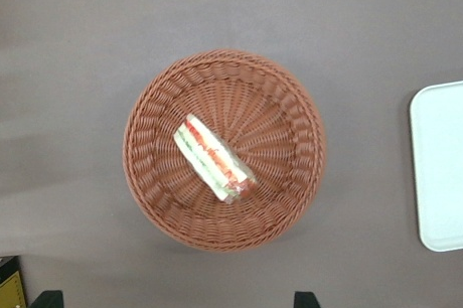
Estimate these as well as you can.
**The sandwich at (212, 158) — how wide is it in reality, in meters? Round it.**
0.05 m

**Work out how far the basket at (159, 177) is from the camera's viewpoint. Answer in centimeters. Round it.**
61 cm

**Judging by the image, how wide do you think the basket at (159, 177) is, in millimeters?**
289 mm

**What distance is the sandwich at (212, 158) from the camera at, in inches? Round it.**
21 in

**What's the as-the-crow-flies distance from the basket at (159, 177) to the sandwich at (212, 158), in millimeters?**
125 mm

